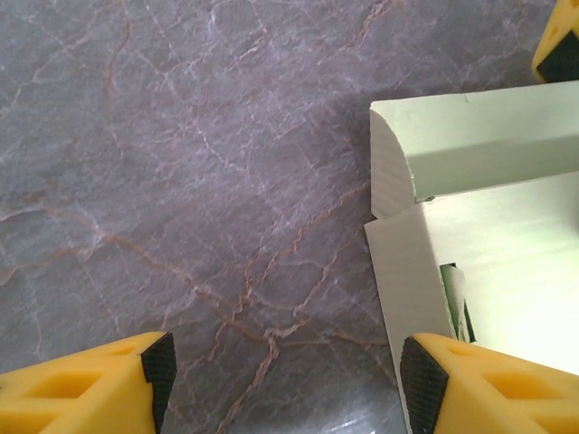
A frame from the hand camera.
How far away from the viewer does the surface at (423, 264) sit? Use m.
It's about 0.095 m away.
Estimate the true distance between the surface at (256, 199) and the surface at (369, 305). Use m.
Around 0.055 m.
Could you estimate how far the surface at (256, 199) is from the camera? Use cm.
That's 12.7 cm.
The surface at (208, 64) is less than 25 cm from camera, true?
yes
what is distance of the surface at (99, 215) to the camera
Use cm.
It's about 11.8 cm away.
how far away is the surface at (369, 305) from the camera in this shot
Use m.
It's about 0.127 m away.
